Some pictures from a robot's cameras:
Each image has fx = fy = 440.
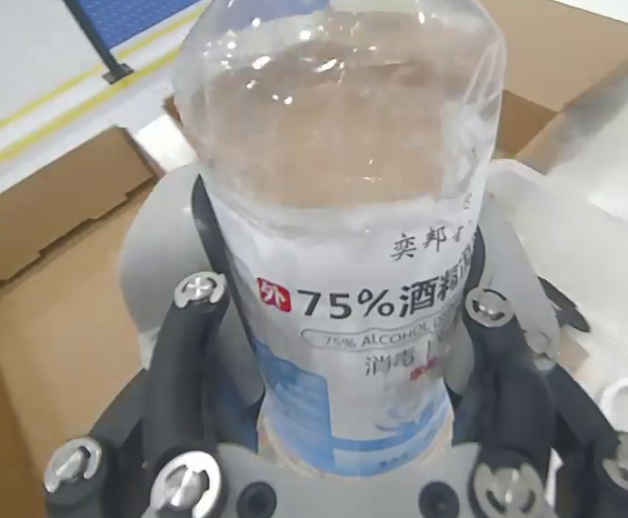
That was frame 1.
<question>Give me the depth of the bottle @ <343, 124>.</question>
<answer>roughly 67mm</answer>
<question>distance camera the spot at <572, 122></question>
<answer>roughly 393mm</answer>
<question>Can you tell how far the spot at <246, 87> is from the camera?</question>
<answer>roughly 68mm</answer>
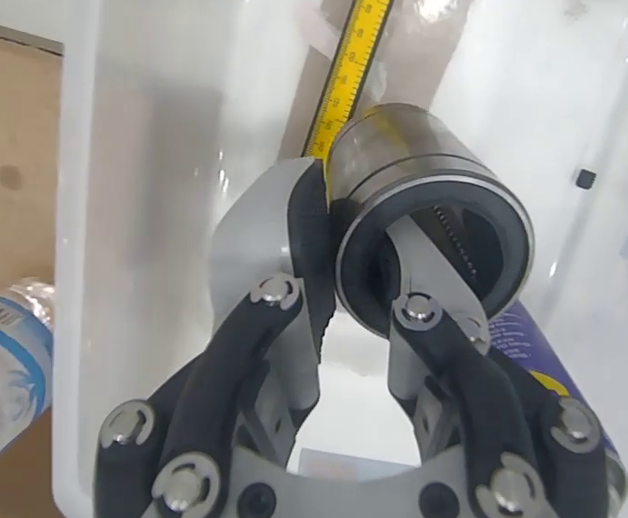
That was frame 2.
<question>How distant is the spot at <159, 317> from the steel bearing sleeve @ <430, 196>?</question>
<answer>roughly 134mm</answer>
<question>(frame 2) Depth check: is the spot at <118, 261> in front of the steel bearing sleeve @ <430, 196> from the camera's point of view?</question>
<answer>no</answer>
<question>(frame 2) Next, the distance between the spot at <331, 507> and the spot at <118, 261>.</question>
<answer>roughly 106mm</answer>
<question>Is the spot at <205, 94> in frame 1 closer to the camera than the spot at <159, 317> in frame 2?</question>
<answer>yes</answer>
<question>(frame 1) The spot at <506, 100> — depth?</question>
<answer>roughly 347mm</answer>
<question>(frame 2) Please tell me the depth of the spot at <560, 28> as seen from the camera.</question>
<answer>roughly 163mm</answer>
